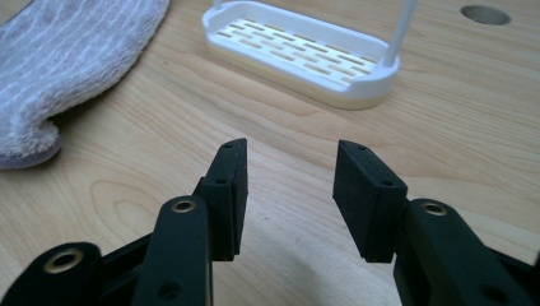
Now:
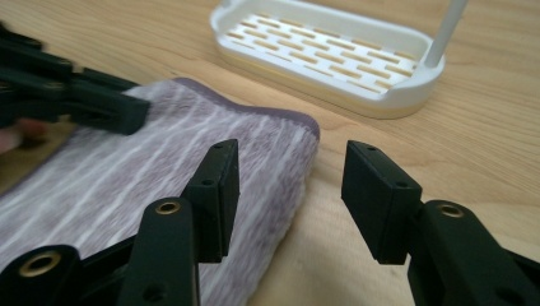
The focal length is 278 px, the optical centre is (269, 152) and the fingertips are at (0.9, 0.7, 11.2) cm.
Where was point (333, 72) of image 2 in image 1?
[307, 68]
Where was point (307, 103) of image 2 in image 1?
[283, 94]
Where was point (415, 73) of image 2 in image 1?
[375, 71]
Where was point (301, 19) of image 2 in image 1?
[283, 25]
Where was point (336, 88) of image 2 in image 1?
[309, 81]
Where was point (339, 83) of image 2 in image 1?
[311, 77]
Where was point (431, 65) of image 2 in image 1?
[387, 65]
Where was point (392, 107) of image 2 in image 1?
[356, 98]
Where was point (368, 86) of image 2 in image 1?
[336, 81]
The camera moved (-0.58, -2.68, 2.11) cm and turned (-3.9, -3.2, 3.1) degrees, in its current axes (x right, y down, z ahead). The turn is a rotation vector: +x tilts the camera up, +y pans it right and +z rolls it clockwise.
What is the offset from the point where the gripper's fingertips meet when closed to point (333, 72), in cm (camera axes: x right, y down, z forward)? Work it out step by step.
Match in image 1: (307, 68)
Lens distortion: small
With the camera's turn undone = (307, 68) rotated by (3.9, 3.2, -3.1) degrees = (319, 44)
Shift in y = 44 − 72 = -28 px
Pixels from centre = 44 − 152 = -108 px
Depth = (focal length × move down − pixels from centre × move ahead) ÷ shift = (278 × (-2.68) − (-108) × 2.11) ÷ (-28) = (-745.04 − (-227.88)) ÷ (-28) = -517.16 ÷ (-28) = 18.5 cm
Right of the camera = (x − centre x) × depth ÷ focal length = (333 − 269) × 18.5 ÷ 278 = 4.3 cm
Down from the camera = (y − centre y) × depth ÷ focal length = (72 − 152) × 18.5 ÷ 278 = -5.3 cm
From the fingertips = (right, down, depth) − fingertips = (4.3, -5.3, 18.5) − (0.9, 0.7, 11.2) = (3.4, -6.0, 7.3) cm
Between the fingers? no
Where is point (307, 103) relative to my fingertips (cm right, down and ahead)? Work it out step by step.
Match in image 1: (283, 94)
Lens distortion: small
With the camera's turn undone = (283, 94) rotated by (3.9, 3.2, -3.1) degrees = (295, 73)
Shift in y = 73 − 103 = -30 px
Pixels from centre = 73 − 152 = -79 px
Depth = (focal length × move down − pixels from centre × move ahead) ÷ shift = (278 × (-2.68) − (-79) × 2.11) ÷ (-30) = (-745.04 − (-166.69)) ÷ (-30) = -578.35 ÷ (-30) = 19.3 cm
Right of the camera = (x − centre x) × depth ÷ focal length = (307 − 269) × 19.3 ÷ 278 = 2.6 cm
Down from the camera = (y − centre y) × depth ÷ focal length = (103 − 152) × 19.3 ÷ 278 = -3.4 cm
From the fingertips = (right, down, depth) − fingertips = (2.6, -3.4, 19.3) − (0.9, 0.7, 11.2) = (1.7, -4.1, 8.1) cm
Between the fingers? no
